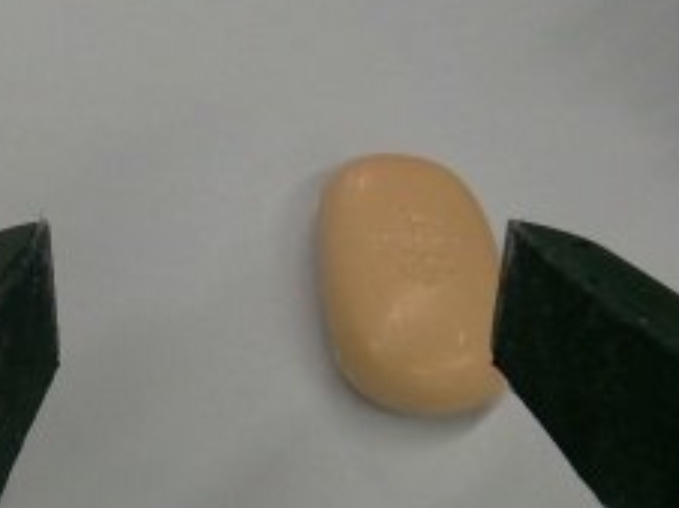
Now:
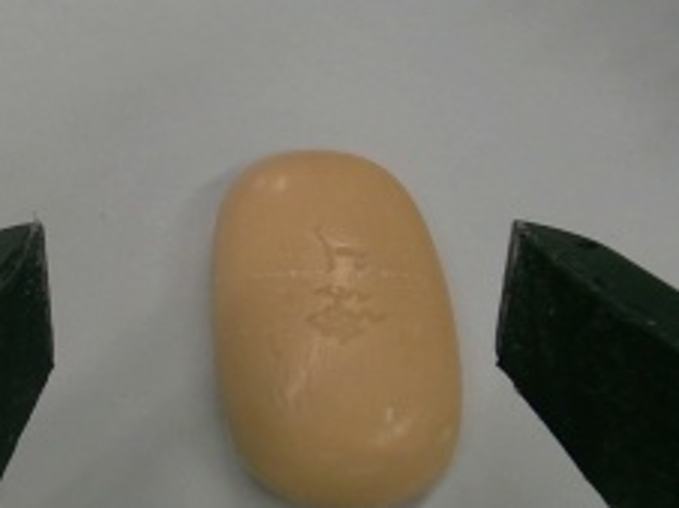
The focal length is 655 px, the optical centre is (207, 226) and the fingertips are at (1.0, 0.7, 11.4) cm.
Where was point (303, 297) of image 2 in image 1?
[394, 254]
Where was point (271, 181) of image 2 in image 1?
[358, 176]
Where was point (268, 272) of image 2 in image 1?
[366, 235]
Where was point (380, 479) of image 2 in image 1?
[450, 390]
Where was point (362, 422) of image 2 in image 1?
[440, 343]
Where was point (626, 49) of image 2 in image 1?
[643, 94]
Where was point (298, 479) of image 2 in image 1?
[385, 386]
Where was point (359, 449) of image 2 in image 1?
[435, 367]
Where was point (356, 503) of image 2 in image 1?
[432, 405]
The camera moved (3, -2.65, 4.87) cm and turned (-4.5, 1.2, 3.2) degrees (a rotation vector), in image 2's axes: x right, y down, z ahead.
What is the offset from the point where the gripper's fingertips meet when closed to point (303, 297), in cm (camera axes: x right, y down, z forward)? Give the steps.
Match in image 1: (394, 254)
Lens distortion: small
Corrected for the turn = (394, 254) rotated by (4.5, -1.2, -3.2) degrees = (379, 192)
Shift in y = 192 - 297 = -105 px
Pixels from centre = 192 - 226 = -34 px
Depth = (focal length * move down - pixels from centre * move ahead) / shift = (655 * (-2.65) - (-34) * 4.87) / (-105) = (-1735.75 - (-165.58)) / (-105) = -1570.17 / (-105) = 15.0 cm
Right of the camera = (x - centre x) * depth / focal length = (303 - 207) * 15.0 / 655 = 2.2 cm
Down from the camera = (y - centre y) * depth / focal length = (297 - 226) * 15.0 / 655 = 1.6 cm
Offset = (right, down, depth) - fingertips = (2.2, 1.6, 15.0) - (1.0, 0.7, 11.4) = (1.2, 0.9, 3.6) cm
Between the fingers? no
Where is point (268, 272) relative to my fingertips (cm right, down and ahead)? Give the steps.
Match in image 1: (366, 235)
Lens distortion: small
Corrected for the turn = (366, 235) rotated by (4.5, -1.2, -3.2) degrees = (351, 175)
Shift in y = 175 - 272 = -97 px
Pixels from centre = 175 - 226 = -51 px
Depth = (focal length * move down - pixels from centre * move ahead) / shift = (655 * (-2.65) - (-51) * 4.87) / (-97) = (-1735.75 - (-248.37)) / (-97) = -1487.38 / (-97) = 15.3 cm
Right of the camera = (x - centre x) * depth / focal length = (268 - 207) * 15.3 / 655 = 1.4 cm
Down from the camera = (y - centre y) * depth / focal length = (272 - 226) * 15.3 / 655 = 1.1 cm
Offset = (right, down, depth) - fingertips = (1.4, 1.1, 15.3) - (1.0, 0.7, 11.4) = (0.4, 0.4, 3.9) cm
Between the fingers? no
